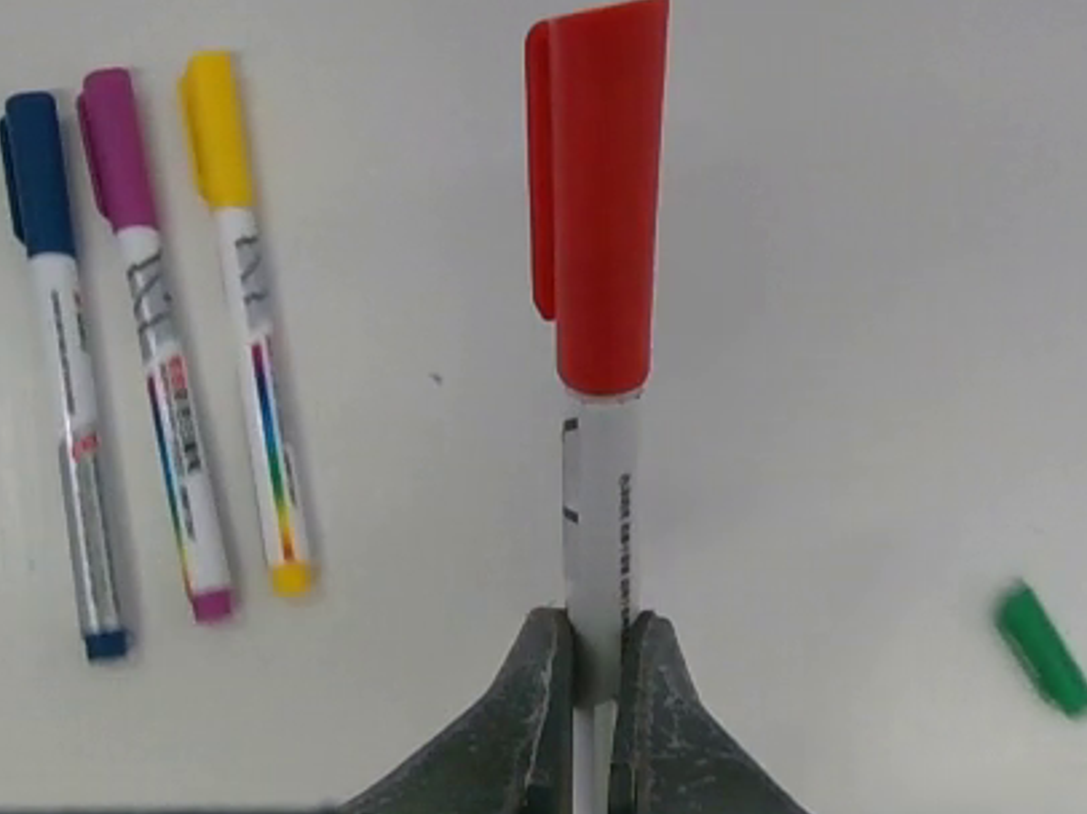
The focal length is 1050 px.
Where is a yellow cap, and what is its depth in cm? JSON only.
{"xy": [210, 78], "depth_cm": 26.9}
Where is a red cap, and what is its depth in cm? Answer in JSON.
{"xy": [595, 62], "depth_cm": 9.8}
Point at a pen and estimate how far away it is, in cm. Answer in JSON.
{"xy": [108, 116], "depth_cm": 26.2}
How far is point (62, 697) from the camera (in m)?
0.250
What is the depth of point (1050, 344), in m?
0.330
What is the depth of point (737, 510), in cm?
29.8
